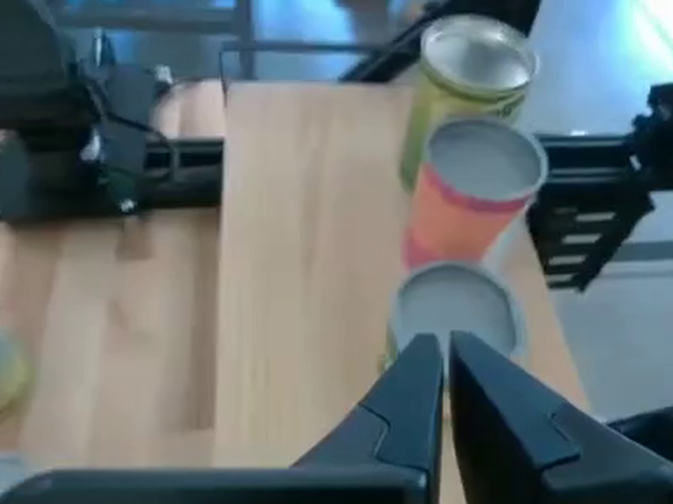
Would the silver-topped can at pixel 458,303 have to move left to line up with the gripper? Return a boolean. true
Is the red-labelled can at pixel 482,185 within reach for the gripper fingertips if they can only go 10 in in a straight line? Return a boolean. true
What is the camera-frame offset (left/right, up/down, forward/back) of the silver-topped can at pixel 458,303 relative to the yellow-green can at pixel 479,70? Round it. left: 1 in, down: 5 in, back: 1 in
